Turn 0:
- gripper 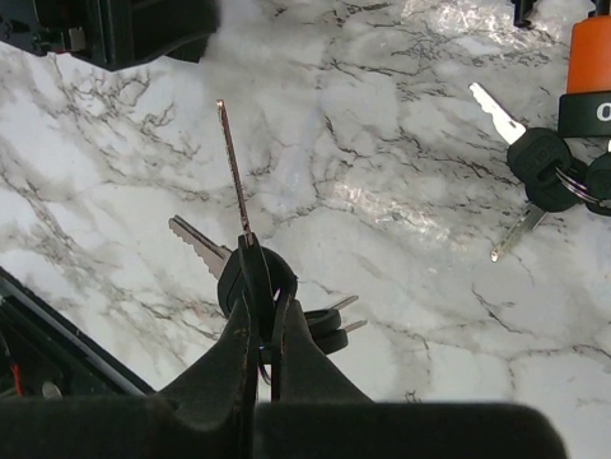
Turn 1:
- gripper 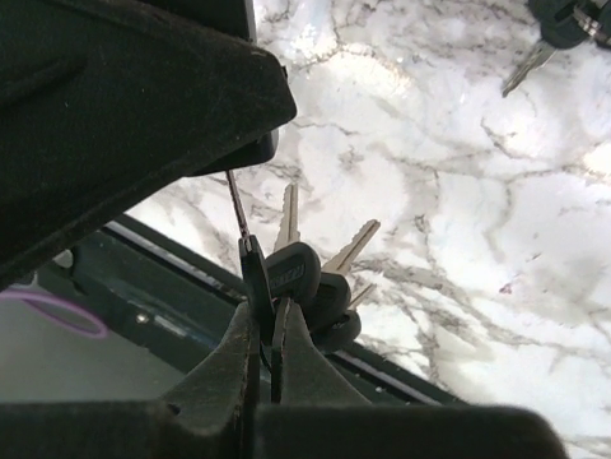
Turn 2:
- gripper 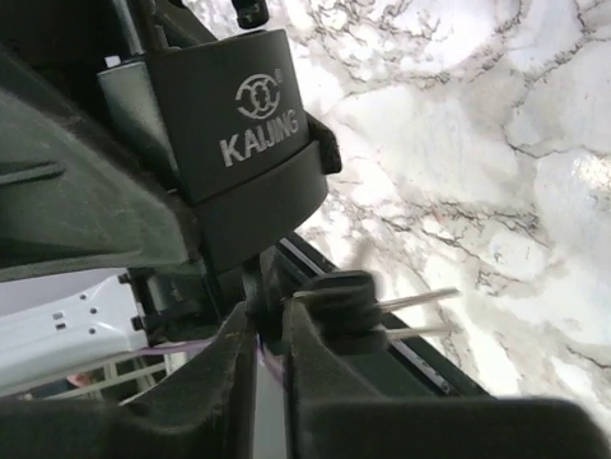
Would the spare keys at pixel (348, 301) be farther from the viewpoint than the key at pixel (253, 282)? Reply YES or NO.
YES
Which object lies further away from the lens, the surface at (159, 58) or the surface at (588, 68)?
the surface at (588, 68)
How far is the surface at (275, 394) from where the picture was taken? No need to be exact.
about 609 millimetres
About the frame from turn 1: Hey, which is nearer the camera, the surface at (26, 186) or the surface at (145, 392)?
the surface at (26, 186)
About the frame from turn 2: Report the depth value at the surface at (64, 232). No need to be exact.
about 118 millimetres
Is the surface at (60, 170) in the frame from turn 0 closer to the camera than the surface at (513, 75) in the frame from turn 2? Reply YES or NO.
NO
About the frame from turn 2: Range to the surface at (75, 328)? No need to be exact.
about 431 millimetres
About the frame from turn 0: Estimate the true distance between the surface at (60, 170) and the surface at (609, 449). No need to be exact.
about 392 millimetres
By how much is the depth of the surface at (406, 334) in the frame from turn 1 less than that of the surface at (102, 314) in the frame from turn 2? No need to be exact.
69 millimetres
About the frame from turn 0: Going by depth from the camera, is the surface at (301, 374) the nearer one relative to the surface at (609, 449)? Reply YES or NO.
YES
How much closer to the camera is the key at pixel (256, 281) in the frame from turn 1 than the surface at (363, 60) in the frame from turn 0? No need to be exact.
111 millimetres
